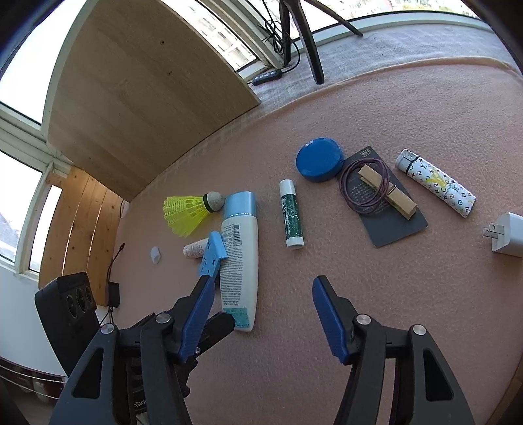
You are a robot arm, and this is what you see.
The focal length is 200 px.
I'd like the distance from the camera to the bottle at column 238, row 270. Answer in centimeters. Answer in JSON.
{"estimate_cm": 18.7}

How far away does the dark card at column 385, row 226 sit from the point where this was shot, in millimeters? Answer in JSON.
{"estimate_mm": 144}

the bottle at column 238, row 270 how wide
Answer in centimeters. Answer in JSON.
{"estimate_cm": 3.7}

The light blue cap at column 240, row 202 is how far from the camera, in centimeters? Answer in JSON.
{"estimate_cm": 21.3}

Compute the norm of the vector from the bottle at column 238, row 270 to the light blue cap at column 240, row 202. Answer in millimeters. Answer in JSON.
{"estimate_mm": 72}

